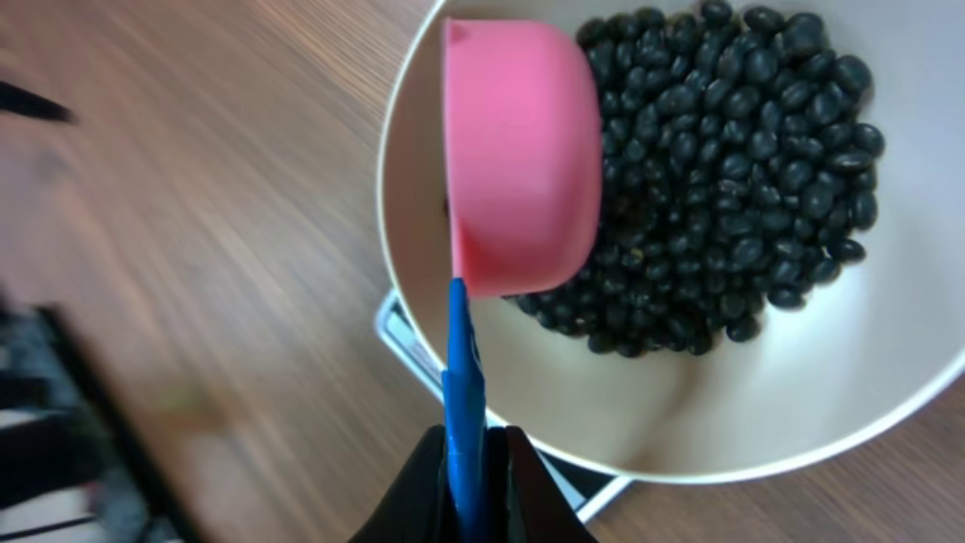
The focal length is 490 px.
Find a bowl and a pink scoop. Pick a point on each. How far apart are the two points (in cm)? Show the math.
Bowl: at (739, 414), depth ≈ 14.4 cm
Pink scoop: at (520, 119), depth ≈ 12.7 cm
Offset in the image plane ≈ 10.5 cm
Depth offset = 14.4 - 12.7 = 1.7 cm
Straight-line distance = √(offset in the image plane² + depth offset²) = √(10.5² + 1.7²) = 10.6 cm
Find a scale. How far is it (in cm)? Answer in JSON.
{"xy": [591, 489], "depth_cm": 22.7}
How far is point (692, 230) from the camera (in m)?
0.171
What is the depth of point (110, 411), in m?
0.424
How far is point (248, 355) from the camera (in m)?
0.354
